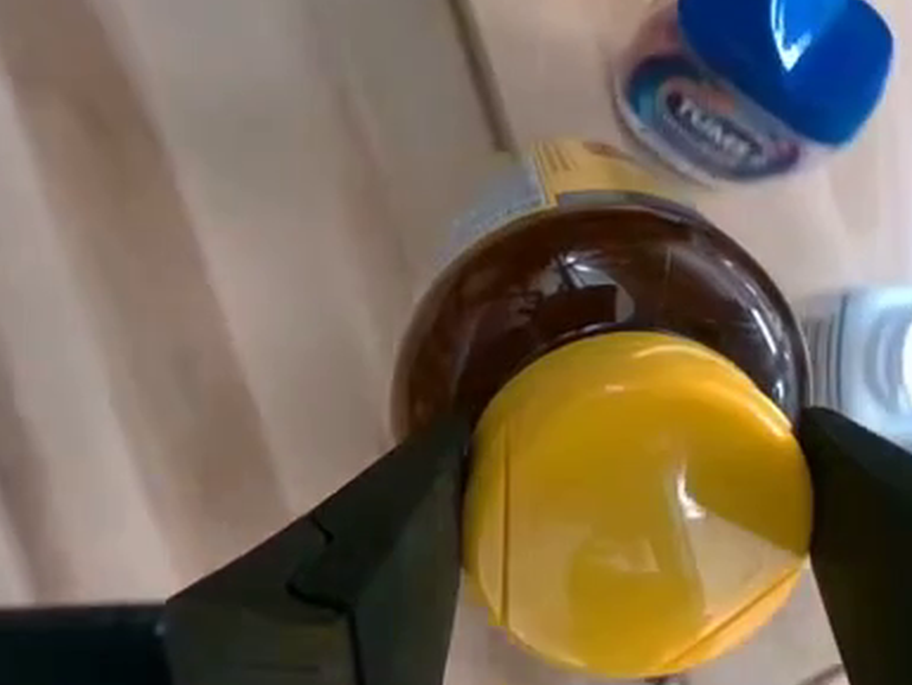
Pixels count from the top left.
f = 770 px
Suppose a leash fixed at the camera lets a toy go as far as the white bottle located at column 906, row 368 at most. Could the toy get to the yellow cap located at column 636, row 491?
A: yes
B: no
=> A
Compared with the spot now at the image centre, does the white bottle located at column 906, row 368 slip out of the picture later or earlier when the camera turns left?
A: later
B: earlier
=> B
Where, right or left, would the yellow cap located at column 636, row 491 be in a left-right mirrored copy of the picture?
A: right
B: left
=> B
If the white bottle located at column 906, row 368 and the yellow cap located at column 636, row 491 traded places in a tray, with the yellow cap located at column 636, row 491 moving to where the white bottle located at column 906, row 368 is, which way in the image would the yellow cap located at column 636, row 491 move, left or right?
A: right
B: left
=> A
